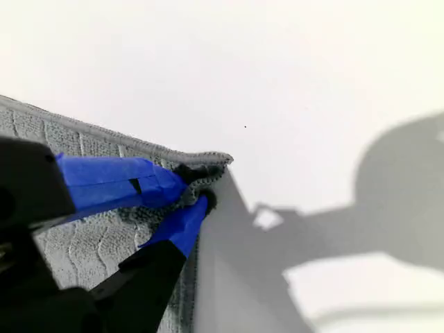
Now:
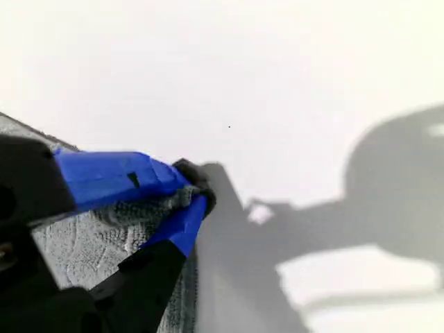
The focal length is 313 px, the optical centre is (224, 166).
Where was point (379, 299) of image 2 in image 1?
[387, 308]
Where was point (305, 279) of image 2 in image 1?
[312, 287]
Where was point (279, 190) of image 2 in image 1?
[286, 195]
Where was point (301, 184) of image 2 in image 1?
[308, 189]
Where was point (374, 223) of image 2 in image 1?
[383, 230]
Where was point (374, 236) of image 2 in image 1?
[384, 244]
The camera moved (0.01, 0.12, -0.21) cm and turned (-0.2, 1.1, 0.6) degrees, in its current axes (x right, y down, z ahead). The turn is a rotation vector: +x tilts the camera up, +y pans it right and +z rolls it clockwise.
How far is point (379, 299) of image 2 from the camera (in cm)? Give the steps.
In image 1: (387, 308)
Lens distortion: small
With the camera's turn undone = (387, 308) rotated by (0.2, -1.1, -0.6) degrees = (381, 304)
Parallax in y = 304 − 299 = 5 px, too small to triangulate
Estimated depth ≈ 12.6 cm
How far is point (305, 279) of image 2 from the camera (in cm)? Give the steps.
In image 1: (312, 287)
Lens distortion: small
With the camera's turn undone = (312, 287) rotated by (0.2, -1.1, -0.6) degrees = (307, 284)
Parallax in y = 284 − 279 = 5 px, too small to triangulate
Estimated depth ≈ 13.6 cm
